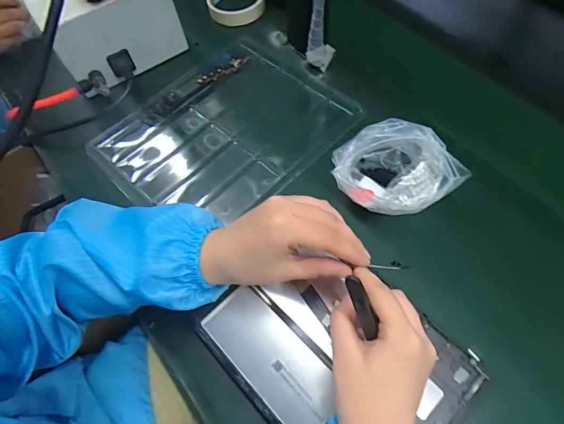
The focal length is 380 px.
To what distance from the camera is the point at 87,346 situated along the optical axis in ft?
1.914

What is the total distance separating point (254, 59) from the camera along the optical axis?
0.535 m

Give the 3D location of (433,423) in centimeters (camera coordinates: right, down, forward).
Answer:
(11.6, 16.2, 29.4)

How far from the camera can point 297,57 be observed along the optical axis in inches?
21.10

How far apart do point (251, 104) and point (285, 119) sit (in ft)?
0.165

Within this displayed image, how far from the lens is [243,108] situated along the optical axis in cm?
50.1

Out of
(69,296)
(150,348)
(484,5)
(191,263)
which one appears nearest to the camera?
(191,263)

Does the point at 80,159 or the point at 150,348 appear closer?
the point at 80,159

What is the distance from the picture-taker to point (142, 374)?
0.522 m

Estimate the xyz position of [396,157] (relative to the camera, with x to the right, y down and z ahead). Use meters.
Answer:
(0.129, -0.061, 0.434)

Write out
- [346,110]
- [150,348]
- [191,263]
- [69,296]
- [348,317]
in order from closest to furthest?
[348,317] < [191,263] < [69,296] < [346,110] < [150,348]

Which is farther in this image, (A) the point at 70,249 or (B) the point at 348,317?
(A) the point at 70,249

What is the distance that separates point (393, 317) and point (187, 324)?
20.4 cm

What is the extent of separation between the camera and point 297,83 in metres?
0.506

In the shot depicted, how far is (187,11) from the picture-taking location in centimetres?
59.8

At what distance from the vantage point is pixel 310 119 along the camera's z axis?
48.7cm

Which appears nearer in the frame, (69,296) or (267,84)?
(69,296)

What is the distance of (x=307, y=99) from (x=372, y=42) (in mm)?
115

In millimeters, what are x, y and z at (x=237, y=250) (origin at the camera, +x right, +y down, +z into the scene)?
(-34, 29, 293)

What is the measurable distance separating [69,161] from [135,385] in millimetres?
307

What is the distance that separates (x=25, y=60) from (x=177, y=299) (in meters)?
0.505

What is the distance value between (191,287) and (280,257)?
0.085 metres

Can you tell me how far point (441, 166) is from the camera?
0.378m
